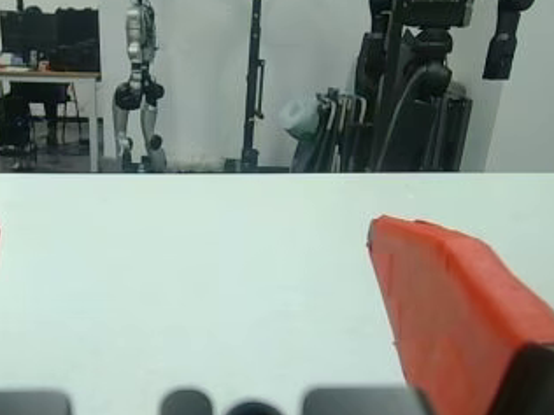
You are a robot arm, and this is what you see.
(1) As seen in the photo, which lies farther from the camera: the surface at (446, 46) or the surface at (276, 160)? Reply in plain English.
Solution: My answer is the surface at (276, 160).
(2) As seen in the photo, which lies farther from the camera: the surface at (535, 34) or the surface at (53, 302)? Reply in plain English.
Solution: My answer is the surface at (535, 34).
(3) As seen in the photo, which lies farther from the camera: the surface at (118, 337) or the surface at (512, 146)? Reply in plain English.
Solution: My answer is the surface at (512, 146).
